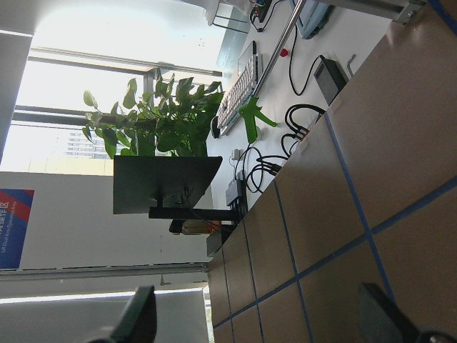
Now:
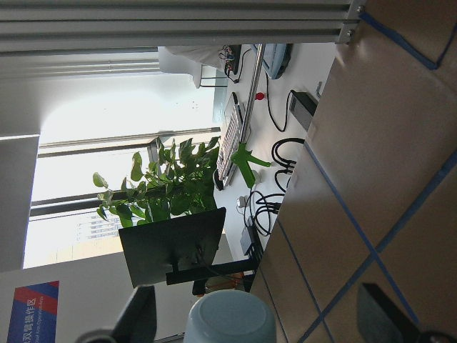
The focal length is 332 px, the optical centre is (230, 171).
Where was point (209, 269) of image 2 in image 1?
[192, 211]
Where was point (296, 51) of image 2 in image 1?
[336, 15]
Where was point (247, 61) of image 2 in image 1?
[278, 11]
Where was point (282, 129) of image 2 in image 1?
[298, 93]
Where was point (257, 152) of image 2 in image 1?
[265, 109]
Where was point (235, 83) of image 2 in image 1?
[258, 31]
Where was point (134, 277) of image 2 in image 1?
[117, 204]
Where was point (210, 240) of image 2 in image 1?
[199, 185]
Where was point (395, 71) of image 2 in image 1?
[447, 65]
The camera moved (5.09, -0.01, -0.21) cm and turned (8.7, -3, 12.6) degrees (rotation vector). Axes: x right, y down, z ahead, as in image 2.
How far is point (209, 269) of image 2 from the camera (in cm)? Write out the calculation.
Same point in image 1: (192, 211)
Lens distortion: small
With the camera's turn undone = (192, 211) rotated by (-8.7, 3, -12.6) degrees = (224, 269)
Disparity in x = 224 - 209 = 15 px
Pixels from centre = 224 - 230 = -6 px
Depth = (focal length * move right - pixels from centre * move ahead) / disparity = (332 * 5.09 - (-6) * (-0.21)) / 15 = (1689.88 - 1.26) / 15 = 1688.62 / 15 = 112.6 cm
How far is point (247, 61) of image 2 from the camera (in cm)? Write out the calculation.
Same point in image 1: (278, 11)
Lens distortion: small
With the camera's turn undone = (278, 11) rotated by (-8.7, 3, -12.6) degrees = (263, 60)
Disparity in x = 263 - 247 = 16 px
Pixels from centre = 263 - 230 = 33 px
Depth = (focal length * move right - pixels from centre * move ahead) / disparity = (332 * 5.09 - 33 * (-0.21)) / 16 = (1689.88 - (-6.93)) / 16 = 1696.81 / 16 = 106.1 cm
